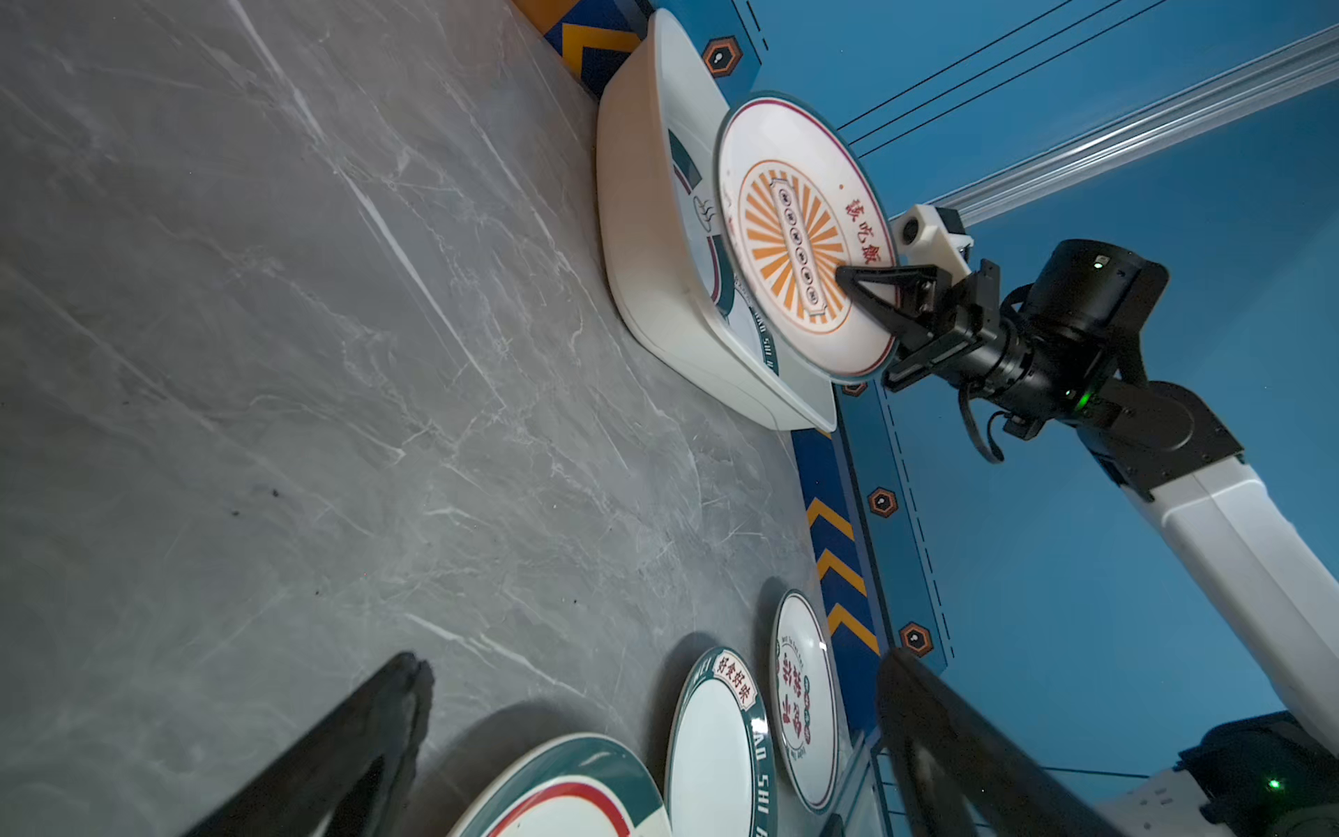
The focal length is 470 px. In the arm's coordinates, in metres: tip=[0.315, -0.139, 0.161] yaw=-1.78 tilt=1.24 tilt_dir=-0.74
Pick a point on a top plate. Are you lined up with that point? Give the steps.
Top plate: at (802, 210)
Going straight down, the gripper lands at: (300, 682)
Offset right in the picture ≈ 0.181 m
Offset up in the picture ≈ 0.290 m
Picture right, in the arm's axes = (cos(yaw), sin(yaw)) = (cos(-1.78), sin(-1.78)) = (-0.208, -0.978)
Picture up, in the arm's axes = (-sin(yaw), cos(yaw)) = (0.978, -0.208)
Move = offset right × picture right + offset up × picture up = 0.181 × (-0.208, -0.978) + 0.290 × (0.978, -0.208) = (0.246, -0.237) m
Goal = tip + move = (0.315, -0.139) + (0.246, -0.237) = (0.561, -0.376) m
Distance to move = √(0.246² + (-0.237)²) = 0.342 m
Lined up (within 0.02 m)? 0.342 ≥ 0.02, so no
